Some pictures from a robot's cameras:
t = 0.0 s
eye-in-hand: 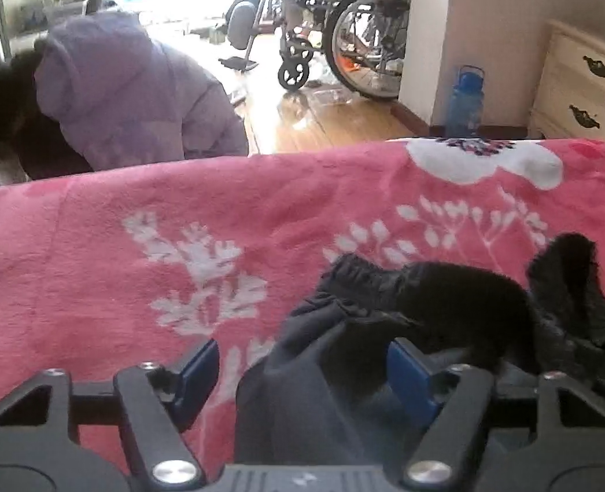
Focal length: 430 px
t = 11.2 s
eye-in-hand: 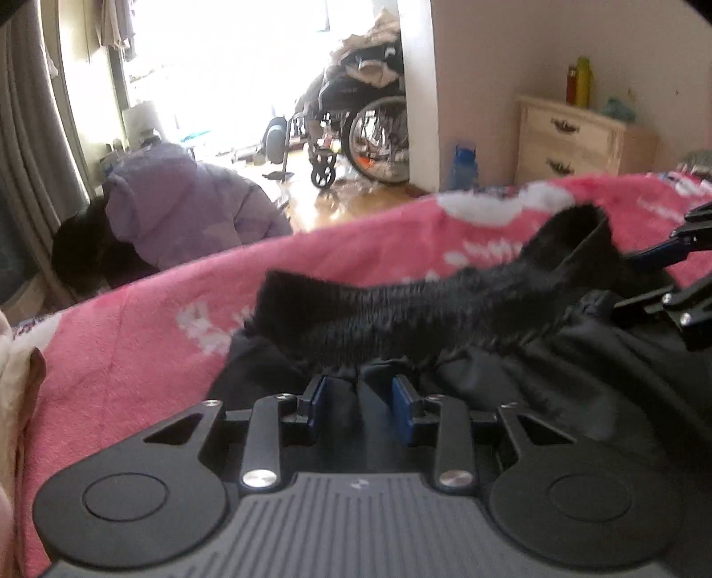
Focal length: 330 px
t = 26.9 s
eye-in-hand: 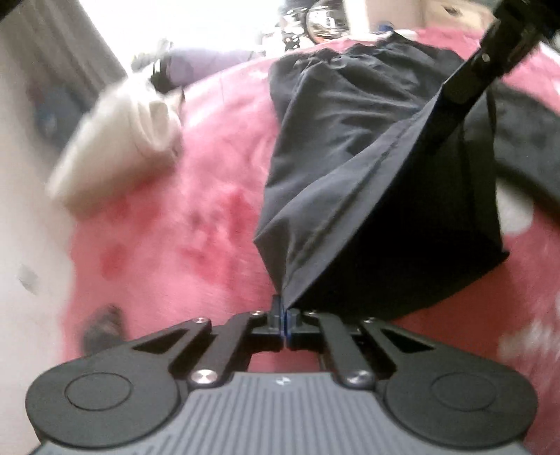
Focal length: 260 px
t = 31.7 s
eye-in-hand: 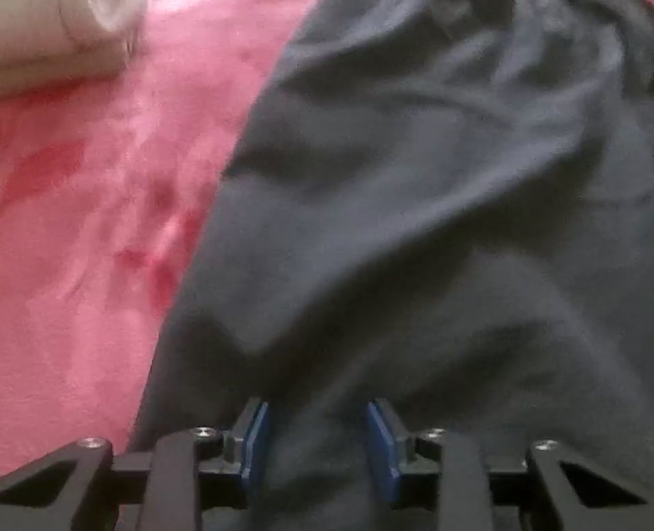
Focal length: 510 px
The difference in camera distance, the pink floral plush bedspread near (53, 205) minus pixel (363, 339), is 45 millimeters.
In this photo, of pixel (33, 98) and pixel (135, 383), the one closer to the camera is pixel (135, 383).
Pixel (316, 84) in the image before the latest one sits 330 millimeters from the camera.
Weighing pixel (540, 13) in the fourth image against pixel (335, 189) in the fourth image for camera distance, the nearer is pixel (335, 189) in the fourth image.
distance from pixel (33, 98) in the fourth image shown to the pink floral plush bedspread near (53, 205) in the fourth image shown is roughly 113 millimeters
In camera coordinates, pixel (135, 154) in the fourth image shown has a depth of 245 millimeters.
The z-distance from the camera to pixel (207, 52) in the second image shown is 1817 millimeters.
